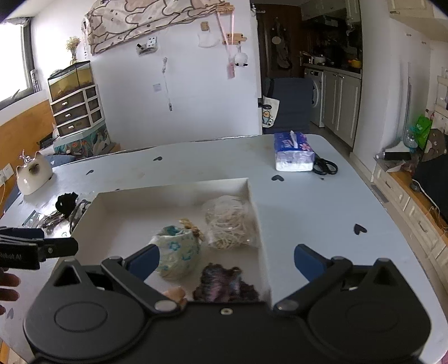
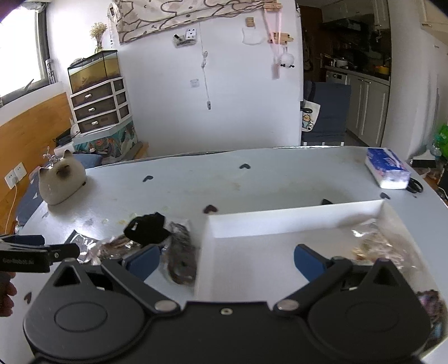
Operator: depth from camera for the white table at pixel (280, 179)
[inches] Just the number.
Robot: 18.5
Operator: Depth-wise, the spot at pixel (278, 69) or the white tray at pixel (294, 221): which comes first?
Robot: white tray at pixel (294, 221)
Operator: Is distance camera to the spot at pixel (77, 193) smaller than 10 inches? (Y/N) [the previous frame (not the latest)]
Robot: N.
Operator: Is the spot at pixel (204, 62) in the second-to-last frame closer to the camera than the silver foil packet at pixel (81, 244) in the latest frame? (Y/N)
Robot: N.
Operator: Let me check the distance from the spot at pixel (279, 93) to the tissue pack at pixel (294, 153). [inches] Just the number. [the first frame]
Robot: 42.9
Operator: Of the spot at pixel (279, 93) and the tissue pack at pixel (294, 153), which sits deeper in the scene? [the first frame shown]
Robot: spot at pixel (279, 93)
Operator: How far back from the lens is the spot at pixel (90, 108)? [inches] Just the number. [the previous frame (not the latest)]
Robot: 44.1
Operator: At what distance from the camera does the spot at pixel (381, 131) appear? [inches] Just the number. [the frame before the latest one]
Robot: 52.7
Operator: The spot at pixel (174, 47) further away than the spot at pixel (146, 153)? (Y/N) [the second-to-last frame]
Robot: Y.
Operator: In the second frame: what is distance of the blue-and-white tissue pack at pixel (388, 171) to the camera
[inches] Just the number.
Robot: 14.7
